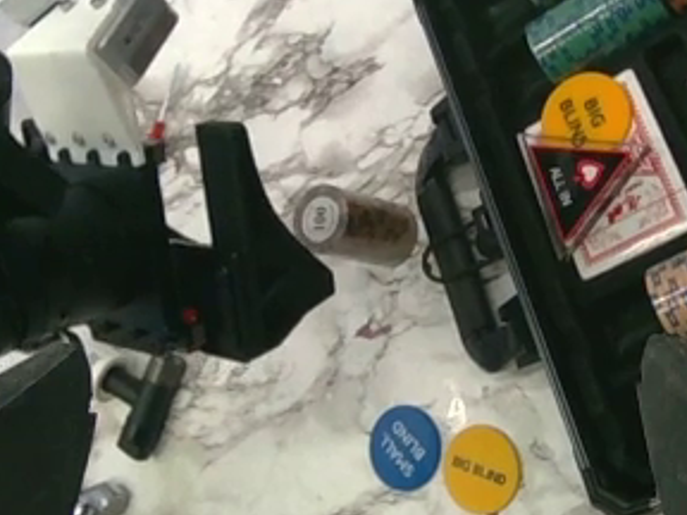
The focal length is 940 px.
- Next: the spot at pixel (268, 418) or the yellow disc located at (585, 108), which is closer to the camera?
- the yellow disc located at (585, 108)
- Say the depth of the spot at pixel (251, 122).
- 67.0 cm
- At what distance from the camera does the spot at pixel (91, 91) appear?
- 36.5 cm
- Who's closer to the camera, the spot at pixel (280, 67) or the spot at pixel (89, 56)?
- the spot at pixel (89, 56)
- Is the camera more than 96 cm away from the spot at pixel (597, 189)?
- nope
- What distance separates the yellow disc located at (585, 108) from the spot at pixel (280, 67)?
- 25.9 cm
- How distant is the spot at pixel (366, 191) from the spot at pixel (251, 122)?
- 12.3 cm
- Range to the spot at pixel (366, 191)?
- 59.3 cm
